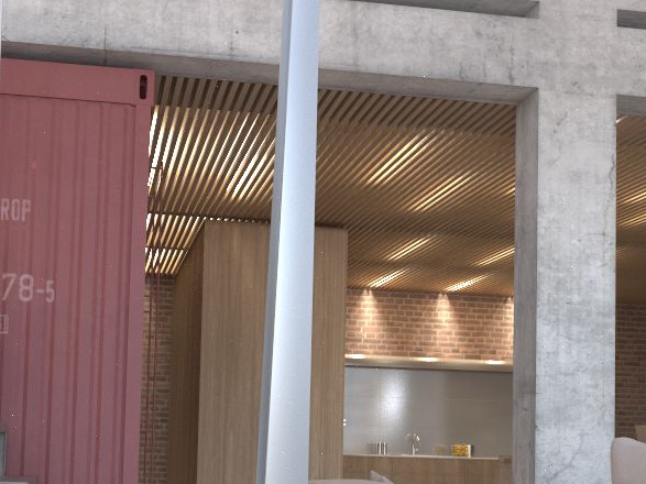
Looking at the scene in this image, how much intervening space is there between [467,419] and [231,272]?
17.9 ft

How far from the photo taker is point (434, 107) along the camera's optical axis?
6801 millimetres

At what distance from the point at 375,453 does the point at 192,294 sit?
4070 mm

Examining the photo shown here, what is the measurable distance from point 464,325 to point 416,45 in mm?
8656

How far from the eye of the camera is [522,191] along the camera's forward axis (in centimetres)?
653

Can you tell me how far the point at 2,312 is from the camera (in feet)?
18.0

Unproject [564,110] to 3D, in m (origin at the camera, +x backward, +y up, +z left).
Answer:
(-6.46, 0.81, -1.51)

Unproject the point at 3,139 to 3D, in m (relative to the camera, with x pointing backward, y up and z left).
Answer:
(-5.71, 0.61, 1.88)

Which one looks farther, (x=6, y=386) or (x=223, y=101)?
(x=223, y=101)

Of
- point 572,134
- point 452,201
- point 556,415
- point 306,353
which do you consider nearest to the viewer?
point 306,353

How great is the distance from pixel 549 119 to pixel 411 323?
810 centimetres

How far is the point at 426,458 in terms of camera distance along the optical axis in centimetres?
1282

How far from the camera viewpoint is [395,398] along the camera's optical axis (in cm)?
1355

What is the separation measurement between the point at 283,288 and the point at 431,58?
4676 mm

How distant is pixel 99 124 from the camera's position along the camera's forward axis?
19.2ft

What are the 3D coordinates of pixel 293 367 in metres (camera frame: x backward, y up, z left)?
(-1.83, -0.24, 0.06)

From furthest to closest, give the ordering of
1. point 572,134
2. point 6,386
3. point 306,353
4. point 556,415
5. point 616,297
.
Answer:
point 616,297, point 572,134, point 556,415, point 6,386, point 306,353

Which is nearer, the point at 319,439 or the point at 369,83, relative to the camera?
the point at 369,83

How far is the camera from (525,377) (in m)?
6.20

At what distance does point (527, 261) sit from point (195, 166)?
3.09 m

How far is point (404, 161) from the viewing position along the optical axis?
800 centimetres

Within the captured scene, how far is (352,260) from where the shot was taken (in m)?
12.1

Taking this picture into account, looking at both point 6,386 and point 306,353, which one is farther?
point 6,386
